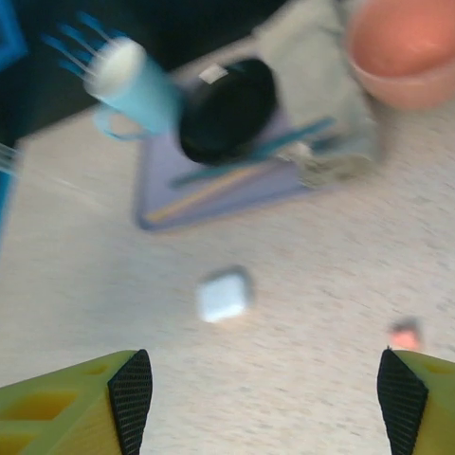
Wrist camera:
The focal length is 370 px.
<question>Based on the image, should the gripper go left or right to approach the folded cloth near [318, 57]?</question>
<answer>right</answer>
<question>If the pink earbud were picked up and set down at the folded cloth near [318, 57], which way would it have moved across the image: left or right?</question>
<answer>left</answer>
<question>Reply with right or left: which side of the purple tray near [228, 185] is the folded cloth near [318, 57] on in the image?</question>
<answer>right</answer>
